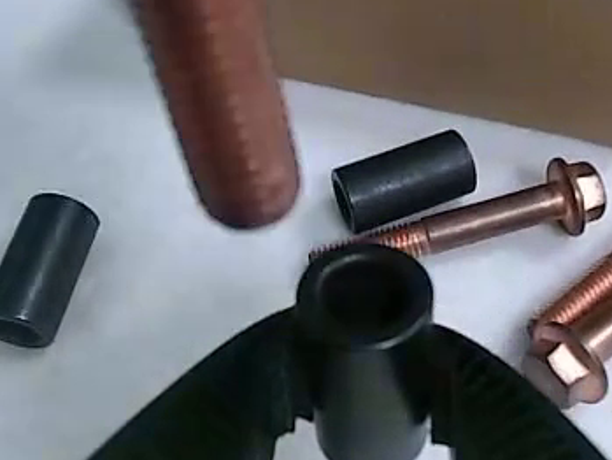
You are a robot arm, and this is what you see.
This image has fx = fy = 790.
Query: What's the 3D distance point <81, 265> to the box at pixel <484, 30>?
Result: About 0.116 meters
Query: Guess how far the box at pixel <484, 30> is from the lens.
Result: About 0.196 meters
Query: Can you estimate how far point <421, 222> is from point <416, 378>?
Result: About 0.086 meters
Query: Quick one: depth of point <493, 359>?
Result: About 0.116 meters
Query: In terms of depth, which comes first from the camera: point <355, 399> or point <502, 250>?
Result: Point <355, 399>
